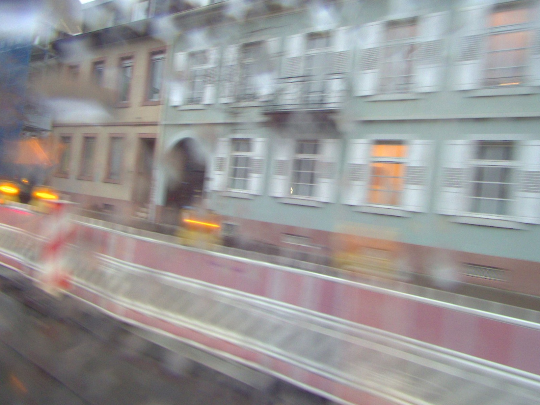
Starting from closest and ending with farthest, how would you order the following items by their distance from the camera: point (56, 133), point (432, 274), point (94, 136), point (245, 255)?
point (245, 255), point (432, 274), point (94, 136), point (56, 133)

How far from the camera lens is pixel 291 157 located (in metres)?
11.5

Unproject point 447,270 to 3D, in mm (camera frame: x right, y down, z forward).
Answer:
(4812, 1762, 8681)

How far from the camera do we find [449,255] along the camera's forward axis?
8678 millimetres

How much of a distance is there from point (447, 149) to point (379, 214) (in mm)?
2545

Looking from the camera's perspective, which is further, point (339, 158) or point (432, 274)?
point (339, 158)

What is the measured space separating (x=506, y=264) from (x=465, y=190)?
2035mm

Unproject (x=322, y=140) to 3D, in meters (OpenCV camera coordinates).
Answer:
(1.74, -1.97, 10.94)

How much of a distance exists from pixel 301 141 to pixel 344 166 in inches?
72.4

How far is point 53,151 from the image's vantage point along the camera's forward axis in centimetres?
1953

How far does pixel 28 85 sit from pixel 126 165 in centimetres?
724

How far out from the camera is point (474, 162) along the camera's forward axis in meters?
8.71

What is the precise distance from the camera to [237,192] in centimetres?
1278

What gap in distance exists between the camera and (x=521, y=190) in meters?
7.94

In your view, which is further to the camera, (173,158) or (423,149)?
(173,158)

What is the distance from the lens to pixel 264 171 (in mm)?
12008

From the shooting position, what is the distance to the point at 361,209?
32.8ft

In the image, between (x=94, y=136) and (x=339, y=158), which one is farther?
(x=94, y=136)

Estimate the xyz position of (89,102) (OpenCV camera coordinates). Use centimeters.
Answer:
(-939, -505, 1820)

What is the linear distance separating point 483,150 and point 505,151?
1.70 ft

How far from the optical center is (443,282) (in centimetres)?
838

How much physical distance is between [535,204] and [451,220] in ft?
6.23

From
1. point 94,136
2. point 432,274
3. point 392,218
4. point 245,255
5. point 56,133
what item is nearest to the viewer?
point 245,255
